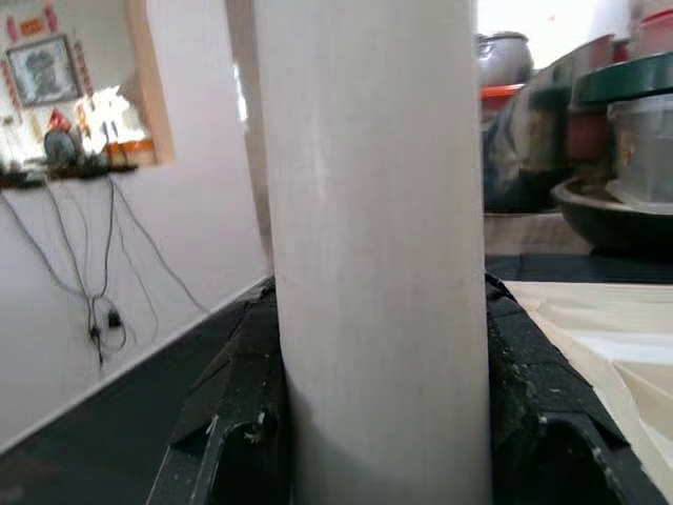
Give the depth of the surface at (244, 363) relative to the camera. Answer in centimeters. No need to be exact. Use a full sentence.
In camera coordinates, the surface at (244, 363) has a depth of 7 centimeters.

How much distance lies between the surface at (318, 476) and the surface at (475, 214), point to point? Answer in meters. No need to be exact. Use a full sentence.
The distance separating the surface at (318, 476) and the surface at (475, 214) is roughly 0.05 meters.

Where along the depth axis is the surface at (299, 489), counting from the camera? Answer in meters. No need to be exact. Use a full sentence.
The surface at (299, 489) lies at roughly 0.07 meters from the camera.

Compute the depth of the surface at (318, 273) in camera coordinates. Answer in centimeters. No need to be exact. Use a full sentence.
The camera sees the surface at (318, 273) at a depth of 6 centimeters.

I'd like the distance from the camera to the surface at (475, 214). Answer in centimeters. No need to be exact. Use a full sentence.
The camera is separated from the surface at (475, 214) by 6 centimeters.

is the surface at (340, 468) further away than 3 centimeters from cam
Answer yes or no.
Yes.

